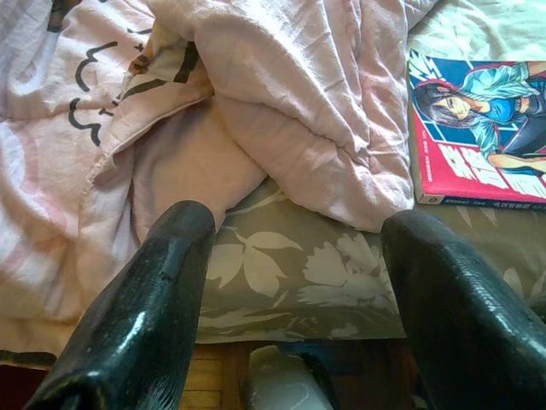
From the viewpoint of this photo, the point at [403, 75] is 26.5 centimetres away.
The distance from the camera to the point at [45, 43] is 27.5 centimetres.
The range from the camera to the point at [448, 14] is 34.7 centimetres.
Of the point at [87, 184] and the point at [89, 86], the one farther from the camera is the point at [89, 86].
The nearer to the camera, of the point at [83, 109] and the point at [95, 212], is the point at [95, 212].
The 3D distance between the point at [448, 14] and the point at [45, 43] comes to 37.7 centimetres.
